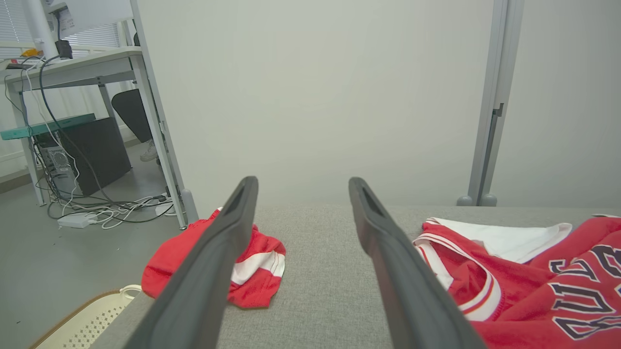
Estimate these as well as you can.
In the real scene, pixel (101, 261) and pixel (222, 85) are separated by 89.3 cm, point to point.
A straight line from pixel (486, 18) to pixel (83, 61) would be 136.9 cm long.
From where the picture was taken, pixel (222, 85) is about 72.9 cm away.
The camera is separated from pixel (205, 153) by 83.4 cm.
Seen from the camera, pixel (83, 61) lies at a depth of 89.7 cm.
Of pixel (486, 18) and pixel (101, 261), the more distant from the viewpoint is pixel (101, 261).
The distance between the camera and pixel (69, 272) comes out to 89.0 cm.
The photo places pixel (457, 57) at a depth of 57.5 cm.
